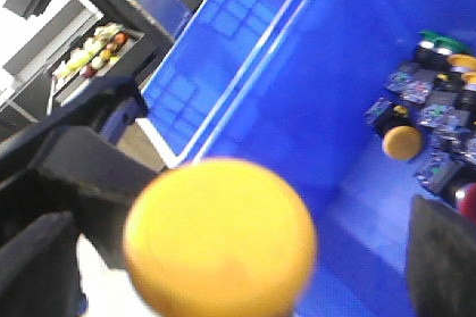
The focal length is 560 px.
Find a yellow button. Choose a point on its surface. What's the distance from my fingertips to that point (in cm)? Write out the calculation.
Where the fingertips would meet: pixel (244, 248), depth ≈ 11.7 cm
Yellow button: pixel (219, 243), depth ≈ 10.3 cm
Ahead = object depth - fingertip depth = 10.3 - 11.7 = -1.4 cm
Right of the fingertips ≈ -0.5 cm
Down from the fingertips ≈ -0.5 cm
Distance = √(ahead² + right² + down²) = √((-1.4)² + (-0.5)² + (-0.5)²) = 1.6 cm
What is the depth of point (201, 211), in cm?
10.7
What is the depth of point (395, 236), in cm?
52.1
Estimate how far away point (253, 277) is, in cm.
9.8
